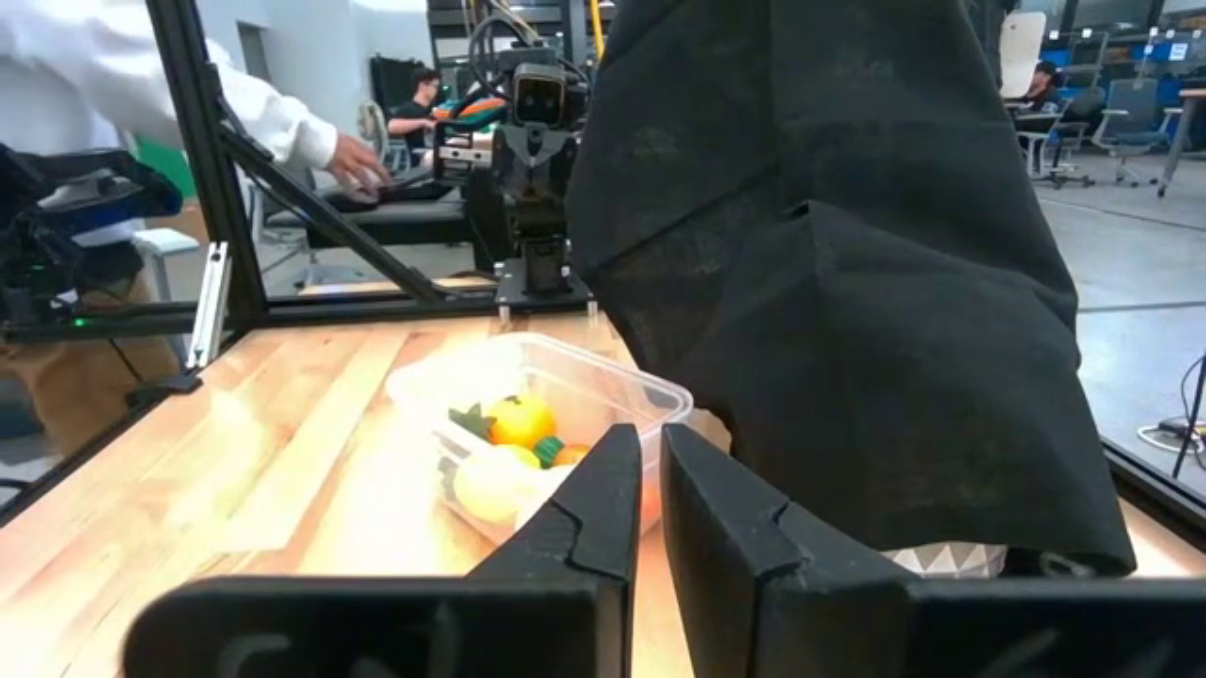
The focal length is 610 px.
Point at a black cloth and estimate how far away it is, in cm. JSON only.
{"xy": [822, 270], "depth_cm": 27.9}
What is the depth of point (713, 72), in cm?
35.3
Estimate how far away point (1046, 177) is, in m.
4.567
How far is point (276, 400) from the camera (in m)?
0.570
